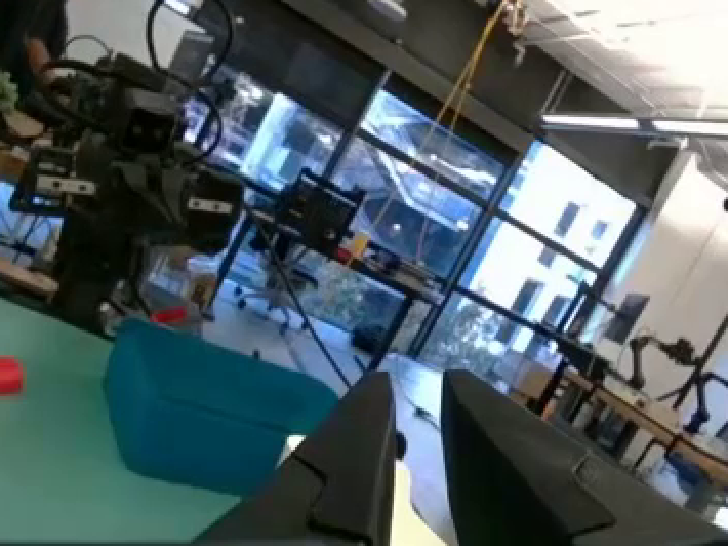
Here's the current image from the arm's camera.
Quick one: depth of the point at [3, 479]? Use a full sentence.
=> The point at [3, 479] sits 0.43 metres from the camera.
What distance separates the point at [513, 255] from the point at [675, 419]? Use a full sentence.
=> In the real scene, the point at [513, 255] and the point at [675, 419] are separated by 1.77 metres, point to point.
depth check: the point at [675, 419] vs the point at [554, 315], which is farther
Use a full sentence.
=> Ranking the point at [675, 419] and the point at [554, 315] by depth, the farther comes out as the point at [554, 315].
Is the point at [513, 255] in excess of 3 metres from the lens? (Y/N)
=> Y
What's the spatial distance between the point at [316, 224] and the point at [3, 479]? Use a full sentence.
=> The real-world distance between the point at [316, 224] and the point at [3, 479] is approximately 3.74 metres.
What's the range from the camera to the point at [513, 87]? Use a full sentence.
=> The point at [513, 87] has a depth from the camera of 4.68 metres.
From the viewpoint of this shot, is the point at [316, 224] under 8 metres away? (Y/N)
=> Y
